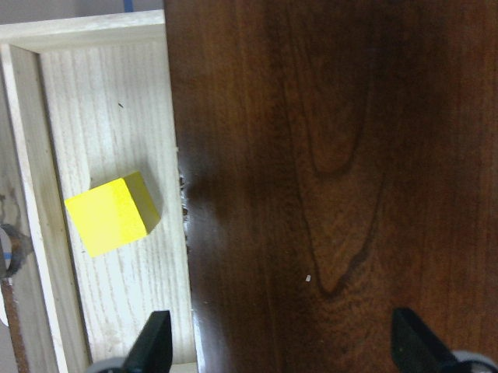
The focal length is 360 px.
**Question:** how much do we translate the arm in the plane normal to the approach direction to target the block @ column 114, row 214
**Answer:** left by 11.9cm / up by 2.4cm

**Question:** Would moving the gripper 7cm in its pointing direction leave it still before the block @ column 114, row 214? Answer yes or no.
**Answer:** yes

